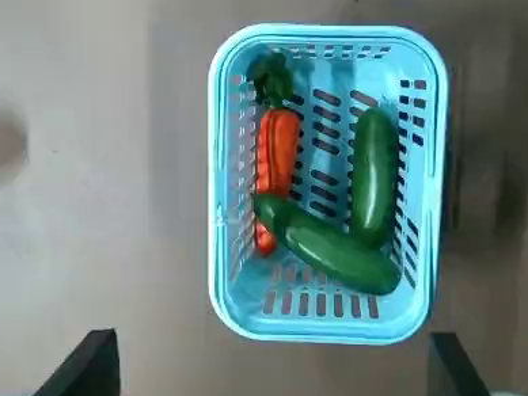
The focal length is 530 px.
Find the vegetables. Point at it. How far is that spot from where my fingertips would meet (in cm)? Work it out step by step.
Where the fingertips would meet: pixel (276, 336), depth ~ 15.6 cm
Vegetables: pixel (372, 178), depth ~ 55.3 cm
Forward = object depth - fingertip depth = 55.3 - 15.6 = 39.7 cm
Right of the fingertips ~ 7.9 cm
Down from the fingertips ~ -2.8 cm
Distance = sqrt(forward**2 + right**2 + down**2) = sqrt(39.7**2 + 7.9**2 + (-2.8)**2) = 40.6 cm
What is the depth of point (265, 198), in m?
0.551
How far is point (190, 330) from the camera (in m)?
0.630
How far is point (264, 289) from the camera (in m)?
0.530
